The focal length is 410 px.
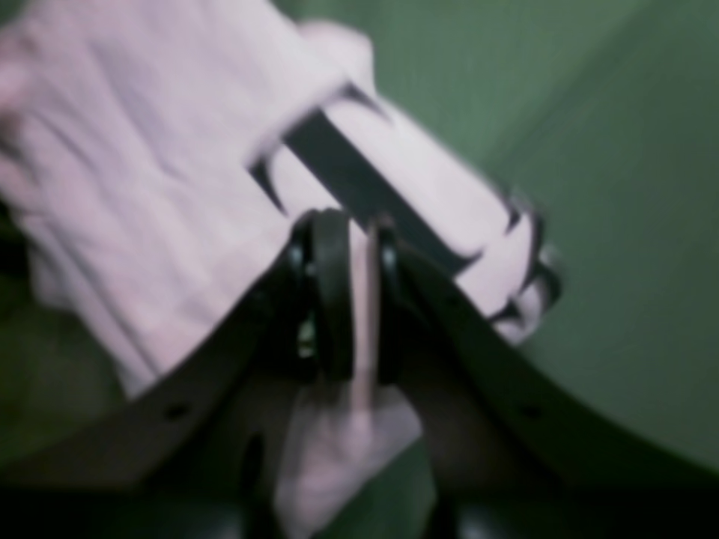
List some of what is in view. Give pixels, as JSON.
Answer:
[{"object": "t-shirt", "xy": [123, 188]}]

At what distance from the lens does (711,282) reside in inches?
6.38

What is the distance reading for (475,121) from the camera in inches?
7.10

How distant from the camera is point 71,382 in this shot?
111.1 centimetres

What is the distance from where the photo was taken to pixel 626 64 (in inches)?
6.83

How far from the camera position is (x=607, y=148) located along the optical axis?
17.2cm

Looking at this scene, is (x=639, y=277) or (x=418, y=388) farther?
(x=639, y=277)

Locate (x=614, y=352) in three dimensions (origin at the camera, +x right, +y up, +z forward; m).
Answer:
(0.103, -0.034, 0.166)

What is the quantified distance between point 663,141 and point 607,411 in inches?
4.46

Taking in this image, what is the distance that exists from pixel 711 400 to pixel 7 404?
1525 millimetres

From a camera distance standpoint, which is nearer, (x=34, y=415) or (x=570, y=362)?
(x=570, y=362)

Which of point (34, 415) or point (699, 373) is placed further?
point (34, 415)

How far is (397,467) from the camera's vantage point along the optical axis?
0.584 feet

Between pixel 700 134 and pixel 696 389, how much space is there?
103 millimetres

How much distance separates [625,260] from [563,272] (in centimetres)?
2.4

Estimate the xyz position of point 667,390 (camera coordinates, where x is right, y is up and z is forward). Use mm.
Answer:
(122, -48, 162)

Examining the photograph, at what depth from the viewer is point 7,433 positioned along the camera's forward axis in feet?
3.709

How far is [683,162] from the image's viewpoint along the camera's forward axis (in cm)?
16.7
